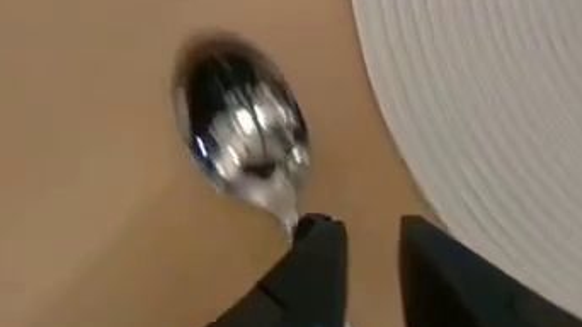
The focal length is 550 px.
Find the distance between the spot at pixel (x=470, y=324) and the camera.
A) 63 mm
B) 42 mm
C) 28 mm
A
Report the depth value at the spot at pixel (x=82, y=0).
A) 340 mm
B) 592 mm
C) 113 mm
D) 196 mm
D
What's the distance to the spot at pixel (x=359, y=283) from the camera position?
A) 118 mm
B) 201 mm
B
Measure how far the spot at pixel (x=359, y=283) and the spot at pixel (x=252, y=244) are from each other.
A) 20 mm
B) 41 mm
B
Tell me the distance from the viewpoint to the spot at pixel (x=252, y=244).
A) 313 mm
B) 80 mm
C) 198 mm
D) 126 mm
C
